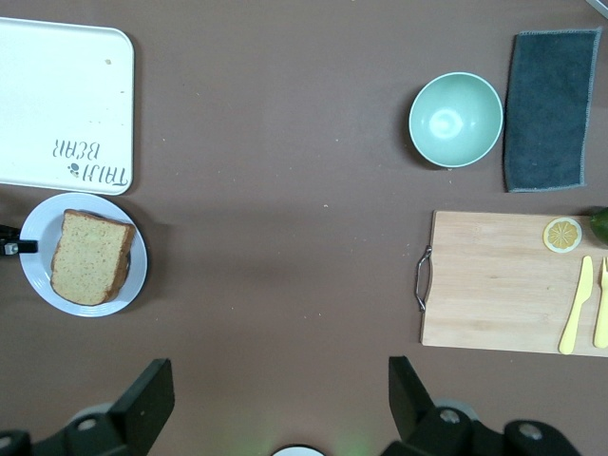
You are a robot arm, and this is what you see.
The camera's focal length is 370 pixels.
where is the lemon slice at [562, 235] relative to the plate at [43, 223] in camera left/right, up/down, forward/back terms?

34.3 inches right; 0.8 inches down; 2.3 inches back.

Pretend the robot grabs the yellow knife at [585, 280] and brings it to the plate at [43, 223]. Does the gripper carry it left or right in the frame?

Left.

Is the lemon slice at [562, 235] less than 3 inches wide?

Yes.

